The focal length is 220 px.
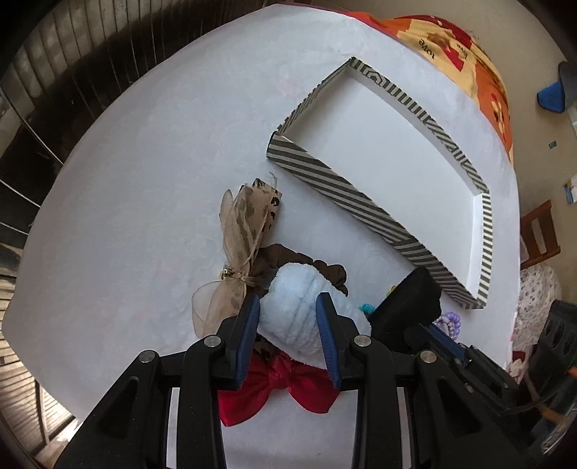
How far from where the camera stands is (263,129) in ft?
0.64

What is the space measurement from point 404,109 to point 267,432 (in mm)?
434

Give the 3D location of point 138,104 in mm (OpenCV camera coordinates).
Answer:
(-157, -144, 158)

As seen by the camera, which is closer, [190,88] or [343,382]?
[343,382]

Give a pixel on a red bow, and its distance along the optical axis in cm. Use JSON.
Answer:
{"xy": [281, 386], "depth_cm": 13.4}

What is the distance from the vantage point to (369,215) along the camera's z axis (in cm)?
18.4

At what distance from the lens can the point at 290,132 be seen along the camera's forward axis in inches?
7.73

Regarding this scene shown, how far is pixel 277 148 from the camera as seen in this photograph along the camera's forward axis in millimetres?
168

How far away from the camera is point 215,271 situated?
0.16 m

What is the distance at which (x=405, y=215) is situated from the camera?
224mm

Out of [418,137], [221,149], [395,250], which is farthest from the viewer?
[418,137]

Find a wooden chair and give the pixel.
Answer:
(541, 231)

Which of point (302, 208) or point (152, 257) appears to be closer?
point (152, 257)

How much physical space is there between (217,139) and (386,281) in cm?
20.6

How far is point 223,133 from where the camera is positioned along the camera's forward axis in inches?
7.10

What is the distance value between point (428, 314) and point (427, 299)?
1.3cm

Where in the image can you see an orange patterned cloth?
(480, 54)

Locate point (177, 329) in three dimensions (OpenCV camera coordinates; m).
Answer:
(-0.082, 0.064, 0.140)

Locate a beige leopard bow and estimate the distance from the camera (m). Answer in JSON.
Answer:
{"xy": [245, 224], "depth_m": 0.137}

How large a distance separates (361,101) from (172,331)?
337mm

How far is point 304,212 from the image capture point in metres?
0.19

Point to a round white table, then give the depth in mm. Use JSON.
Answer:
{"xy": [144, 180], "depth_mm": 152}

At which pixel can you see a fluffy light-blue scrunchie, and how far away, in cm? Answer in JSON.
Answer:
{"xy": [292, 299], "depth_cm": 11.7}
